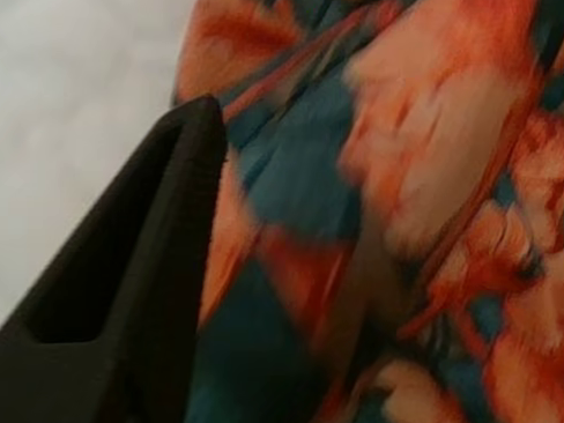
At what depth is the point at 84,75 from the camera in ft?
1.222

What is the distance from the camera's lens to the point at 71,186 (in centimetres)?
36.3

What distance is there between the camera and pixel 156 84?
371mm

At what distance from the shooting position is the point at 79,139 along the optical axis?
367 mm

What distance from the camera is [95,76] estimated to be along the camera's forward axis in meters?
0.372

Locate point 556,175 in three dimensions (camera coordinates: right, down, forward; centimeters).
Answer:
(13.5, -1.7, 35.3)

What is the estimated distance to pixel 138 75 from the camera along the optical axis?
0.372 metres

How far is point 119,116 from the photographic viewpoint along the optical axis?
14.51 inches

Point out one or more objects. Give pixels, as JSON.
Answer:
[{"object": "shirt", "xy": [488, 178]}]

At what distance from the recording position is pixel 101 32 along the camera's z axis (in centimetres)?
37.6
